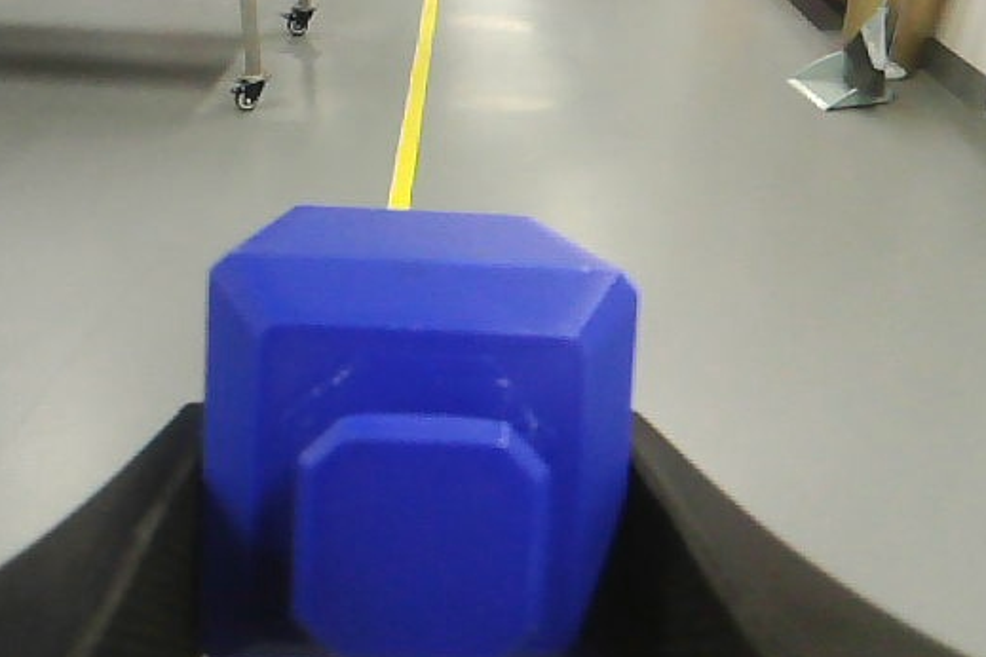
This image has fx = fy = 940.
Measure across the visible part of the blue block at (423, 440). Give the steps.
Actual size ≈ 4.7 cm
Opposite edges: (207, 431), (629, 449)
Size in pixels = sqrt((629 - 207)^2 + (449 - 431)^2) = 422 px
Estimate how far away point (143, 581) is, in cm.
8.4
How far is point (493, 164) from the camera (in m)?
2.546
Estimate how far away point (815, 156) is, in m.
2.596
